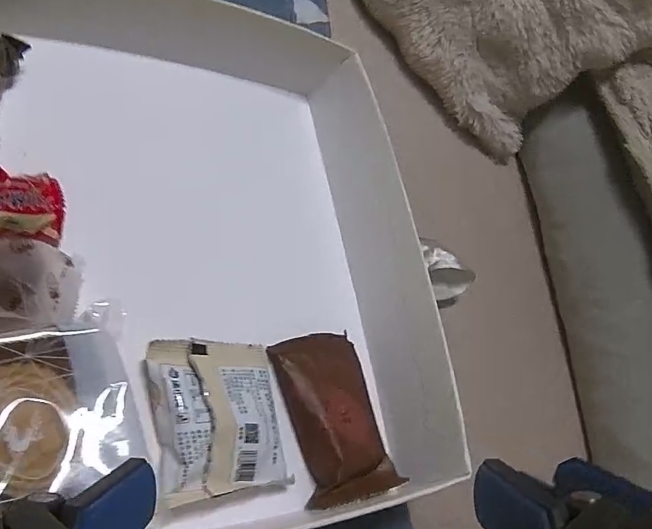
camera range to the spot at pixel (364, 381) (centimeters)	29
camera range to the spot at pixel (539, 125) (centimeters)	56
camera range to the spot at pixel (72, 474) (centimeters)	16
